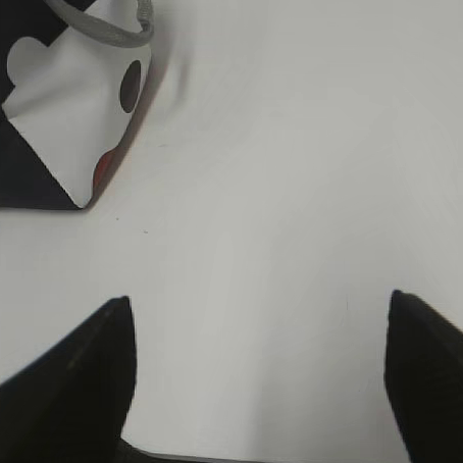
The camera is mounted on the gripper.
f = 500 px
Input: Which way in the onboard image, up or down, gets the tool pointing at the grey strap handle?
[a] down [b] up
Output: b
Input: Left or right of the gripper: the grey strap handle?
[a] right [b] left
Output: b
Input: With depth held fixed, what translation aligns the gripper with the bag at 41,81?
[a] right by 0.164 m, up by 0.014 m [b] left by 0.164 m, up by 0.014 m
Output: b
